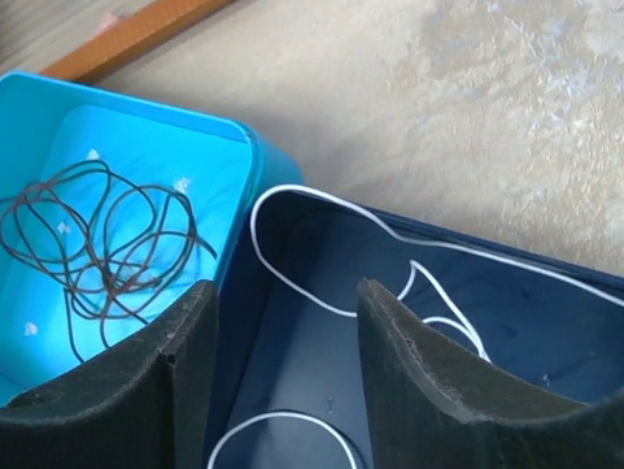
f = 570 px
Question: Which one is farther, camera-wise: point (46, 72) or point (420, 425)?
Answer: point (46, 72)

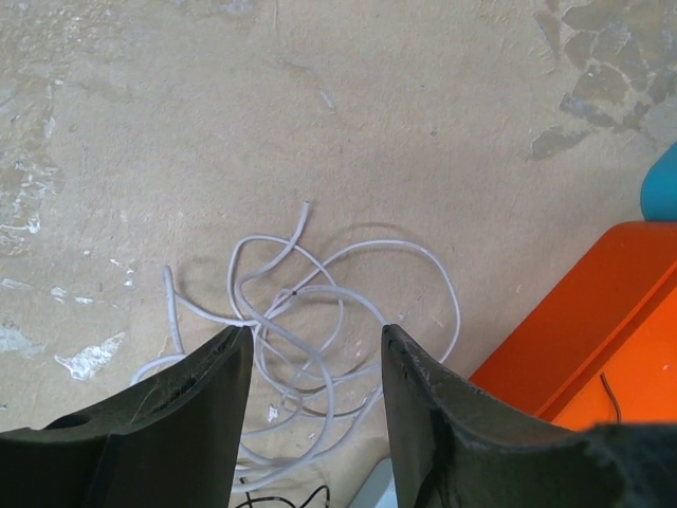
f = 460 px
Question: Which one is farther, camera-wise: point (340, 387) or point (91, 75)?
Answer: point (340, 387)

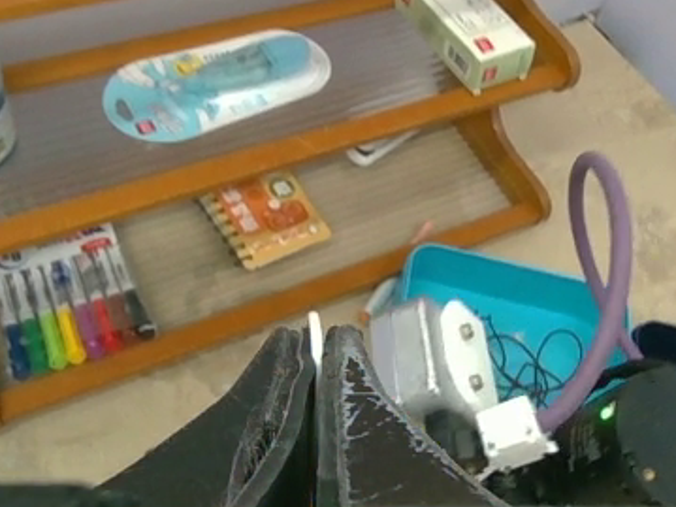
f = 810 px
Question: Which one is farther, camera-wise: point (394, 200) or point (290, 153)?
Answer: point (394, 200)

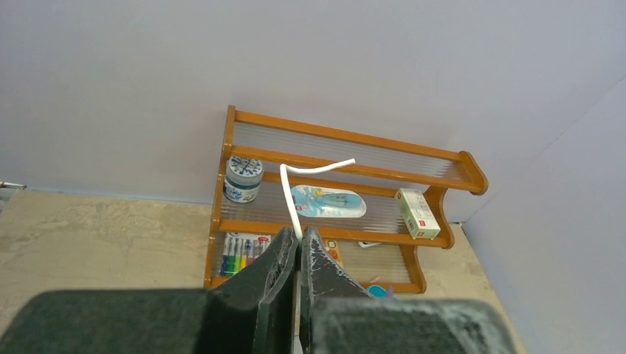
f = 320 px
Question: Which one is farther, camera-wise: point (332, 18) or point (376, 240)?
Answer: point (376, 240)

